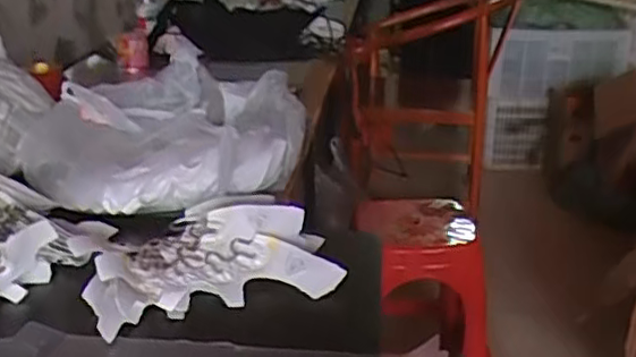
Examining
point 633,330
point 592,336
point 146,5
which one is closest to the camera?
point 633,330

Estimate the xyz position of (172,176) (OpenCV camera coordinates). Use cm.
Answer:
(-15.9, -0.2, 76.7)

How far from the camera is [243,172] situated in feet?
2.655

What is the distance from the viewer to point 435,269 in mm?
1432

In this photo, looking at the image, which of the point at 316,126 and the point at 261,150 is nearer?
the point at 261,150

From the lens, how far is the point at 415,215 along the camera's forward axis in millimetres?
1570

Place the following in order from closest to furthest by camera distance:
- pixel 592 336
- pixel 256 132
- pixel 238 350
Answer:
pixel 238 350
pixel 256 132
pixel 592 336

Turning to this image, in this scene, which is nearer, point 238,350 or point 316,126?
point 238,350

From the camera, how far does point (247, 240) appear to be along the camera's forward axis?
2.169 ft

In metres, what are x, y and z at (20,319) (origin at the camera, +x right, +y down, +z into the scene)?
(-0.262, 0.124, 0.622)

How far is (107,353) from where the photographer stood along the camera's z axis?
54.1cm

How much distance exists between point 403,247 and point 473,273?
15.6cm

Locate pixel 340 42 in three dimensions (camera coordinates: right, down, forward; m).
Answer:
(0.060, -0.355, 1.809)

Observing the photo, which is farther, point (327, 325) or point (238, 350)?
point (327, 325)

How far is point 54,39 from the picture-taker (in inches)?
61.24

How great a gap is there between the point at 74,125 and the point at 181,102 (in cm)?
14.2

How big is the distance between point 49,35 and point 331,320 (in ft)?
3.836

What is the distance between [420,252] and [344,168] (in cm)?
82.3

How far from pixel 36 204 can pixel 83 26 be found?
1.045 m

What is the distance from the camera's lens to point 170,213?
2.498ft

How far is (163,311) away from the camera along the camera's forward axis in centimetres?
59.0

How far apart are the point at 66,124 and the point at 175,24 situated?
0.847m

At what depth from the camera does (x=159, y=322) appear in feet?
1.911
